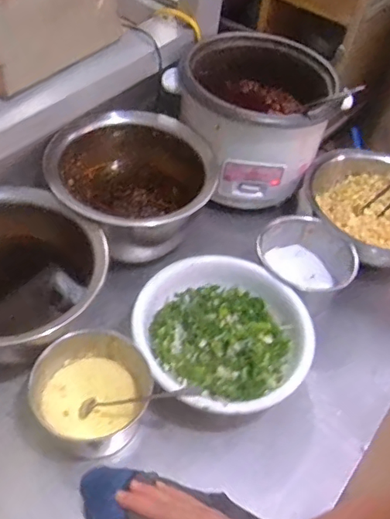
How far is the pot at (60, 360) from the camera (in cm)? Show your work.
Opposite edges: (90, 329), (90, 459)
True size ≈ 17.3 cm
Size in the image = 459 − 329 = 130 px
Focal length ≈ 540 px
Depth = focal length × true size / size in the image = 540 × 17.3 / 130 = 71.9 cm
